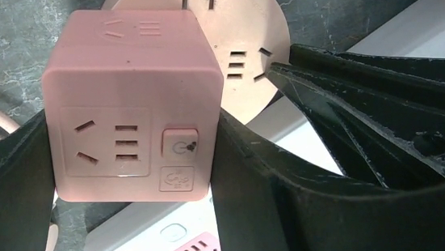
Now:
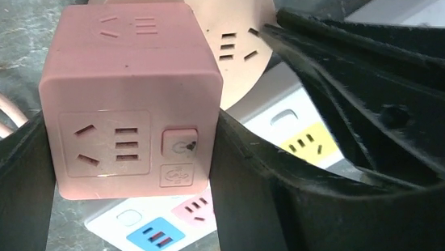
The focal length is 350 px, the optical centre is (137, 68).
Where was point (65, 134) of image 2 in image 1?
moved
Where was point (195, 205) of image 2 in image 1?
[195, 248]
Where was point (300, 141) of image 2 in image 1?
hidden
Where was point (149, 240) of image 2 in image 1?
out of view
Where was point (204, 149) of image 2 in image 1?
moved
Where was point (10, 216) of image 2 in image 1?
on the gripper
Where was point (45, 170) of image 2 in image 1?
on the gripper
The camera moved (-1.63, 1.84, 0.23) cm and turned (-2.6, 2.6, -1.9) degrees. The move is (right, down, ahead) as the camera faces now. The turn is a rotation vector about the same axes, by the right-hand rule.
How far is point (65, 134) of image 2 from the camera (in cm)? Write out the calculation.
Match in image 1: it moved, so can't triangulate
Depth by eye ~ 11.9 cm
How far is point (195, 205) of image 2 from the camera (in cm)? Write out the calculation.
Match in image 1: (195, 248)
Lens distortion: small
With the camera's turn undone = (195, 248) rotated by (2.6, -2.6, 1.9) degrees = (172, 229)
Disparity in y = 229 - 205 = 24 px
Pixels from centre = 229 - 68 = 161 px
Depth = (focal length * move down - pixels from centre * move ahead) / disparity = (350 * 1.84 - 161 * 0.23) / 24 = (644 - 37.03) / 24 = 606.97 / 24 = 25.3 cm
